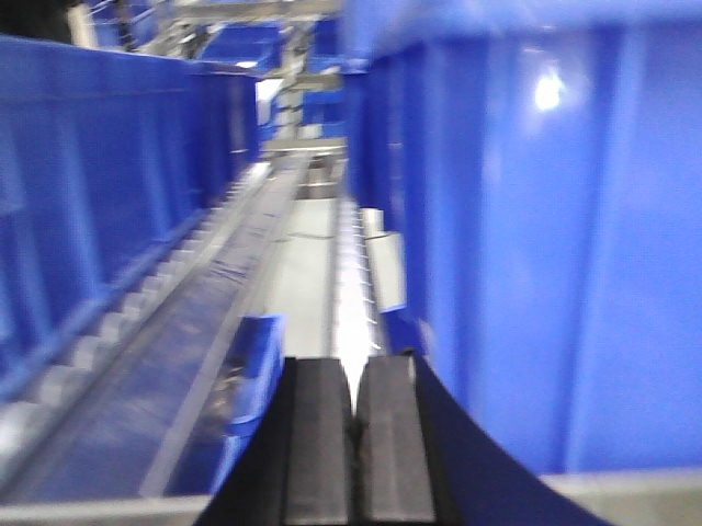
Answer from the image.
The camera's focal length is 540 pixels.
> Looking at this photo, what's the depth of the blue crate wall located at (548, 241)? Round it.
About 18 cm.
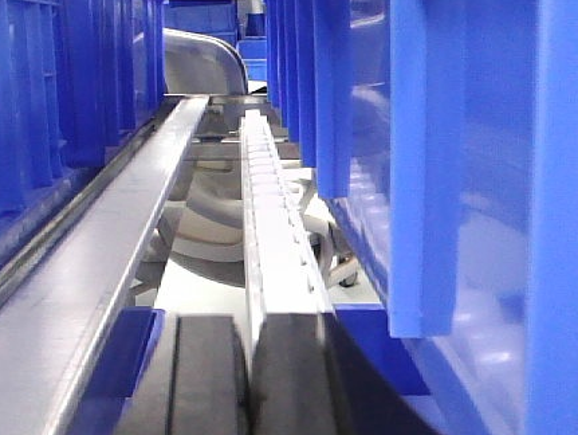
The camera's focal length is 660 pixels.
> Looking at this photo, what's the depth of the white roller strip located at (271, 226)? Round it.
About 43 cm.
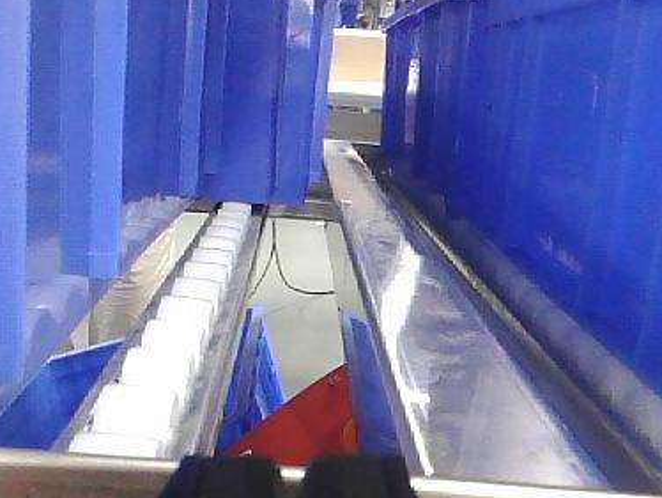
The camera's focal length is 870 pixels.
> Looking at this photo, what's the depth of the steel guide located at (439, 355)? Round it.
About 32 cm.
